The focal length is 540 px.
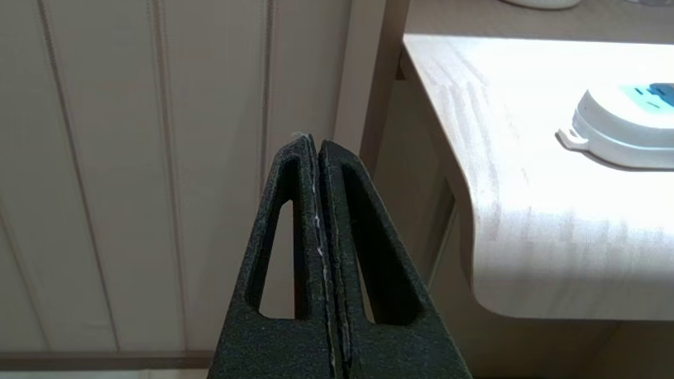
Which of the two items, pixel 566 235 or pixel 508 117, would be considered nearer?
pixel 566 235

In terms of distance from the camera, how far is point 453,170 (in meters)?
0.297

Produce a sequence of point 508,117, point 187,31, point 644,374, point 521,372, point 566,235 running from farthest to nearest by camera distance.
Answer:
point 521,372, point 644,374, point 187,31, point 508,117, point 566,235

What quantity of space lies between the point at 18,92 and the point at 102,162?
12.8 cm

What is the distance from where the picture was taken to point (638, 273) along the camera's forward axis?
289 mm

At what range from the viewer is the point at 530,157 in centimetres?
30.6

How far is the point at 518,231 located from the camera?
278 millimetres

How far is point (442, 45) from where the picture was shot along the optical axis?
404 mm

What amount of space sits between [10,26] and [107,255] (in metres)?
0.351

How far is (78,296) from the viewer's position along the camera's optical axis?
80.5 cm

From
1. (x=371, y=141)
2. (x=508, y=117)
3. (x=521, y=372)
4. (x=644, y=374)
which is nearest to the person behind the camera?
(x=508, y=117)

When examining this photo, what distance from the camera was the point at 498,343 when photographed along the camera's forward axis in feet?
3.215

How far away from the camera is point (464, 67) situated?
381 mm

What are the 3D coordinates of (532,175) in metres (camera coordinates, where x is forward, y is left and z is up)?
(0.294, -0.100, 0.007)

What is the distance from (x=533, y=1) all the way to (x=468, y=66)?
0.141 metres

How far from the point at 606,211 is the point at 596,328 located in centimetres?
70.7

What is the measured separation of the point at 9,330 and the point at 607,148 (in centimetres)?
90.3

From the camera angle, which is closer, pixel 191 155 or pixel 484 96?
pixel 484 96

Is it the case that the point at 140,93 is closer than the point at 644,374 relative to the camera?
Yes

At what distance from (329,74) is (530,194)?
1.245 ft

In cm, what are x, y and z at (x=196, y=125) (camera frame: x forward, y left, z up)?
(64.1, 17.0, 7.7)

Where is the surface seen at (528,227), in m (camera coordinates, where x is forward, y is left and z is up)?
(0.278, -0.092, -0.019)

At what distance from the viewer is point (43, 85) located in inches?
22.82
